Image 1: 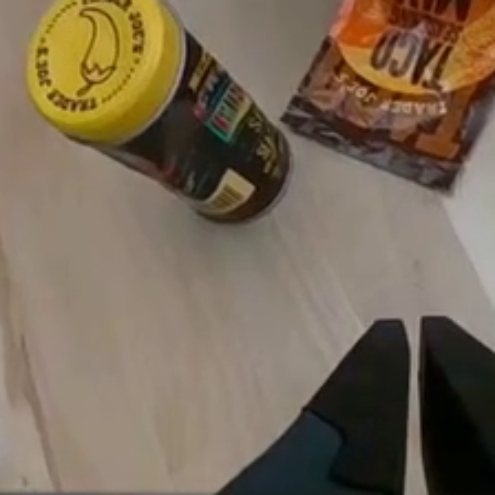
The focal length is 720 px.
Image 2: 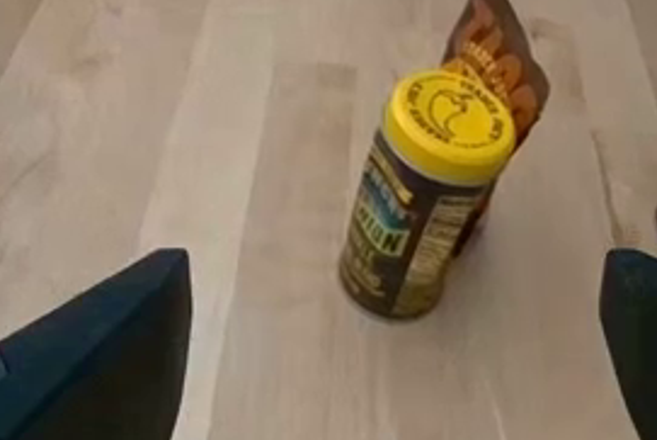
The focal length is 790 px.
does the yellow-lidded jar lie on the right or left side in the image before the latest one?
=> left
